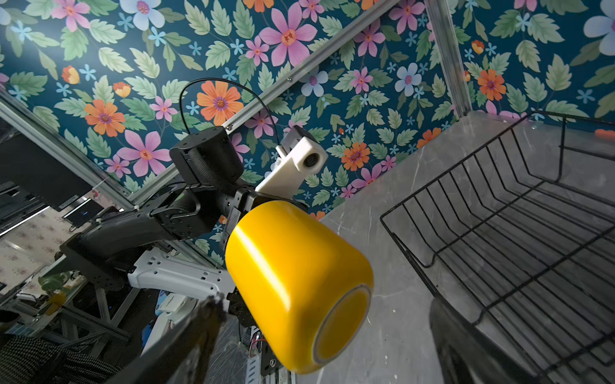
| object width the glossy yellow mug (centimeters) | 8 |
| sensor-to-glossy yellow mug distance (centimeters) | 13 |
